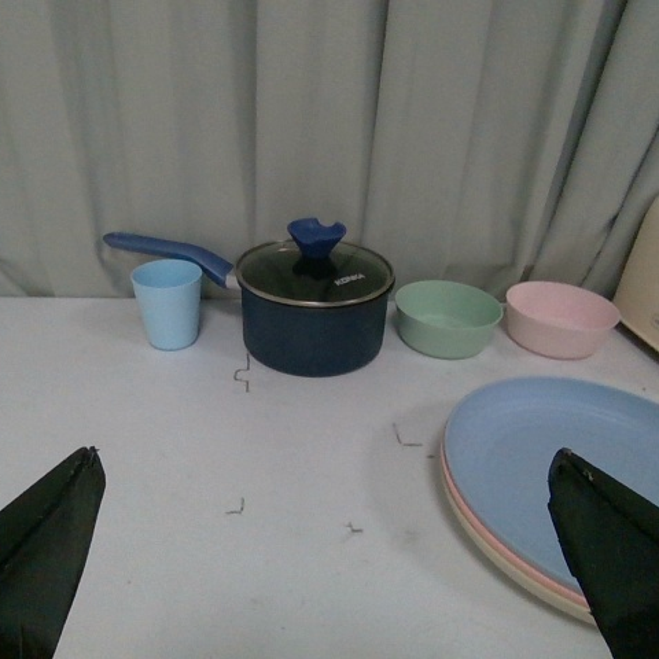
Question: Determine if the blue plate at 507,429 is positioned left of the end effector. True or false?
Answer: false

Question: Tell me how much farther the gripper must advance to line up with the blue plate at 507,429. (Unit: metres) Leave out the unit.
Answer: 0.303

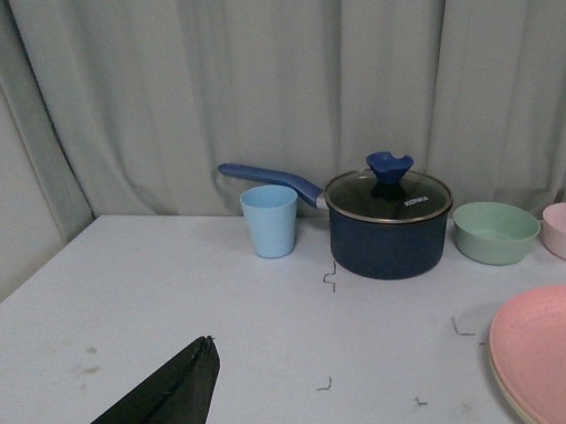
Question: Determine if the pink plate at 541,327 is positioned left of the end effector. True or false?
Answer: false

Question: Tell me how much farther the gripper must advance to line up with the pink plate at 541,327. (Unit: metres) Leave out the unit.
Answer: 0.295

